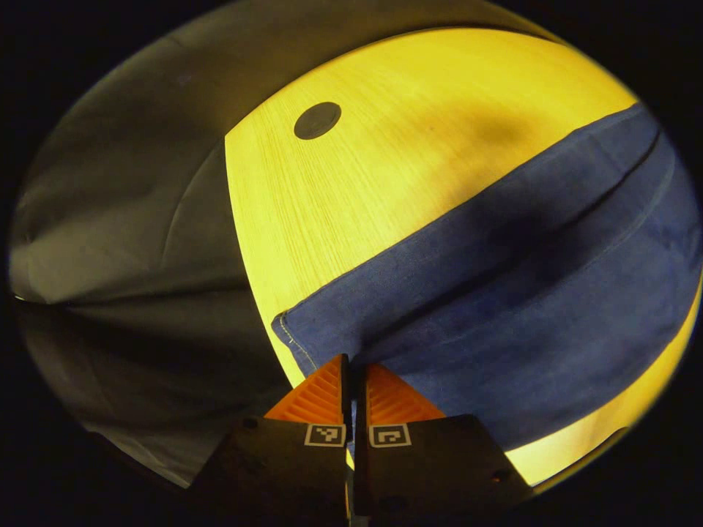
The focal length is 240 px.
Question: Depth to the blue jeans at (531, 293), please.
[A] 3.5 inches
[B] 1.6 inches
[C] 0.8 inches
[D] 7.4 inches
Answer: A

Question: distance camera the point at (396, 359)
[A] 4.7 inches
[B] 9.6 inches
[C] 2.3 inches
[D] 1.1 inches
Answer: A

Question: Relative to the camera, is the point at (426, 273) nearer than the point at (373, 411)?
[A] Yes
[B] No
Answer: B

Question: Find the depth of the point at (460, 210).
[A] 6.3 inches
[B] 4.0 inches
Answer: B

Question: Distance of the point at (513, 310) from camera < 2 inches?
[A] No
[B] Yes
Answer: A

